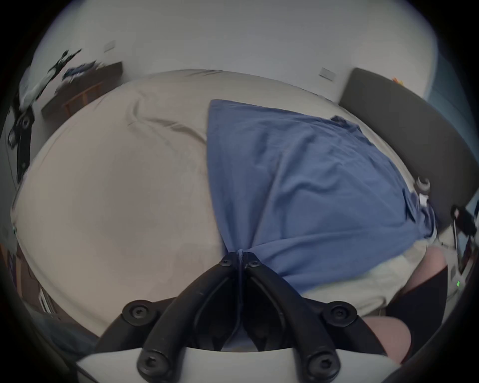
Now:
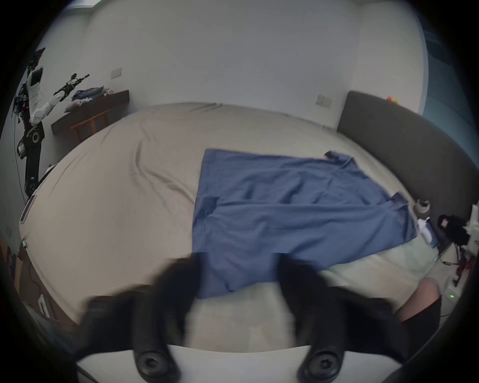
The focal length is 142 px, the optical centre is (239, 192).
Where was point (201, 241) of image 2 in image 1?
[216, 176]
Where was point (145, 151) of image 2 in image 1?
[143, 105]
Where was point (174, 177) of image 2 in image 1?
[178, 121]
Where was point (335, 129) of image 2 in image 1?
[337, 103]
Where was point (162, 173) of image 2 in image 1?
[164, 119]
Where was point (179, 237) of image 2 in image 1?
[187, 173]
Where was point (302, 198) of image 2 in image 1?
[318, 147]
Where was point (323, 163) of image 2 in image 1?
[331, 124]
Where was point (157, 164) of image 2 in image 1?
[157, 113]
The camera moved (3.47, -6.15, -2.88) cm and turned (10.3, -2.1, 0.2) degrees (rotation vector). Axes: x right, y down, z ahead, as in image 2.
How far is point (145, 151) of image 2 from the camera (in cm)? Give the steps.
Same point in image 1: (143, 105)
Lens distortion: too large to triangulate
Depth: about 38.0 cm
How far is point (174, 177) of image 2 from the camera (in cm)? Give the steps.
Same point in image 1: (178, 121)
Lens distortion: too large to triangulate
Depth: about 30.1 cm
